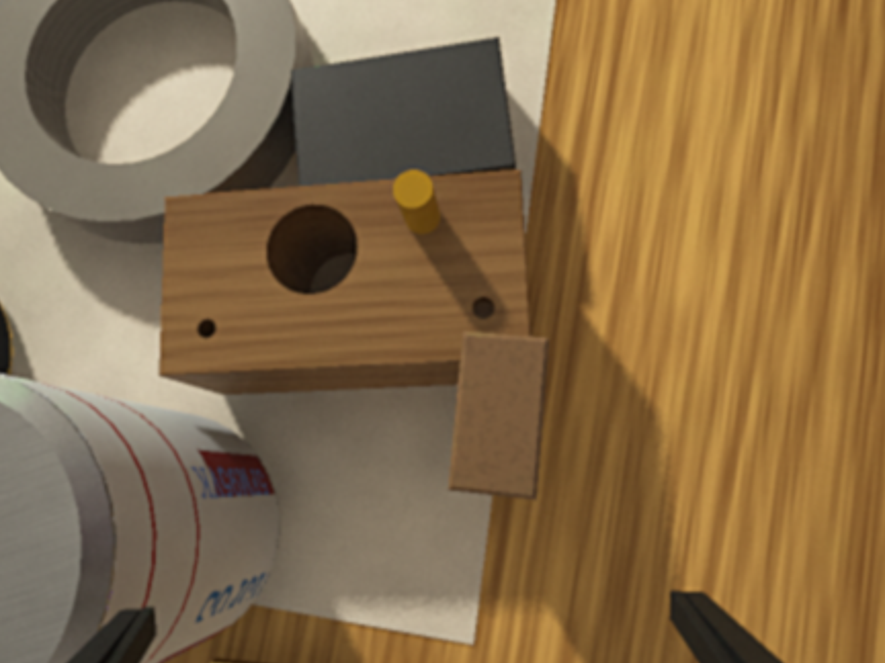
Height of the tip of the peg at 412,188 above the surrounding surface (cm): 2.0cm
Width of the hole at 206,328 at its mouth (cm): 0.6cm
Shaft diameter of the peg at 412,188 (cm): 1.0cm
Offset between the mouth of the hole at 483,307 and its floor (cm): 0.5cm
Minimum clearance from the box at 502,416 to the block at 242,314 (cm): 0.4cm
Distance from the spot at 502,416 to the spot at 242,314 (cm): 9.9cm
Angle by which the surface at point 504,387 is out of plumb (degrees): 90°
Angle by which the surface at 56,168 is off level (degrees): 0°
